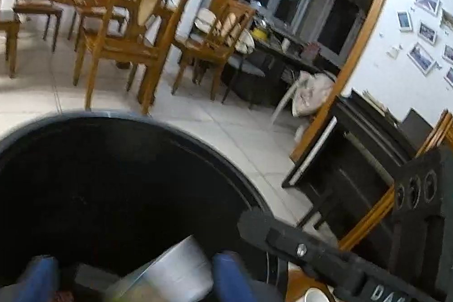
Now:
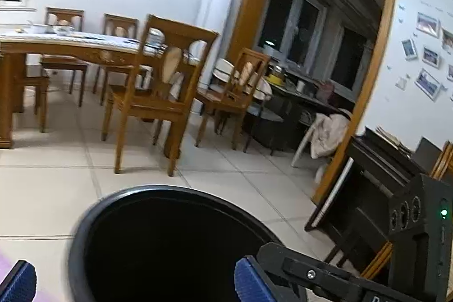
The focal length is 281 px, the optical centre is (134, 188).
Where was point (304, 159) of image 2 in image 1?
[284, 116]
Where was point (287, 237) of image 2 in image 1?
[264, 193]
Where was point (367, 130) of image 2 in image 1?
[353, 93]
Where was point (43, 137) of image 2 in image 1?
[12, 82]
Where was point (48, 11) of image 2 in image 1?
out of view
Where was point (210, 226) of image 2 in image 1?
[174, 165]
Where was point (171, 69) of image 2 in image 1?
[147, 12]
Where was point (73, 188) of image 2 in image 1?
hidden
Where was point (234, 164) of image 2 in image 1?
[211, 115]
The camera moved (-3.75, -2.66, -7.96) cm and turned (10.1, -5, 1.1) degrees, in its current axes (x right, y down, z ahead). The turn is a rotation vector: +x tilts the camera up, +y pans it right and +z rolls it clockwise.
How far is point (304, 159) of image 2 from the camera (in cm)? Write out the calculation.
Same point in image 1: (284, 116)
Lens distortion: too large to triangulate
Depth ~ 326.7 cm
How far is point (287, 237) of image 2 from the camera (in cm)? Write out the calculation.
Same point in image 1: (264, 193)
Lens distortion: too large to triangulate
Depth ~ 174.8 cm
